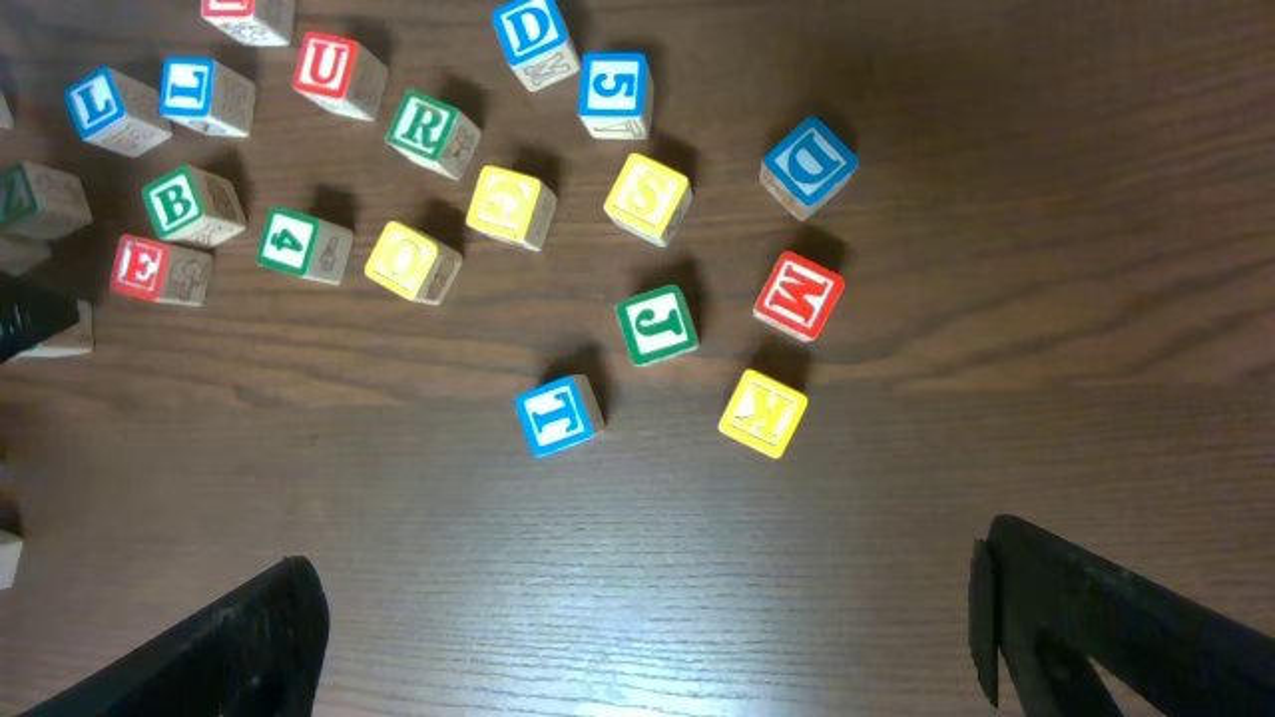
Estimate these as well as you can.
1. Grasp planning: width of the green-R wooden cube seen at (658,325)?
Approximately 3.1 centimetres.
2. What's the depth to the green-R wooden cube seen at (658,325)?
Approximately 28.9 centimetres.
